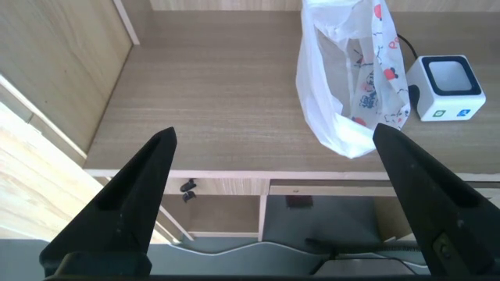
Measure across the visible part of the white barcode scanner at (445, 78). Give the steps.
Physical size ~ 12.2 cm
Edge pixels: (444, 55), (447, 120)
Apparent size = sqrt((447 - 444)**2 + (120 - 55)**2) = 65 px
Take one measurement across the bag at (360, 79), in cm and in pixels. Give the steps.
Physical size ~ 18.8 cm
Edge pixels: (296, 79), (405, 79)
Apparent size = 405 - 296 = 109 px
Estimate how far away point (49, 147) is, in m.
0.39
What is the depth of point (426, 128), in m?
0.47
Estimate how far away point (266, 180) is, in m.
0.49
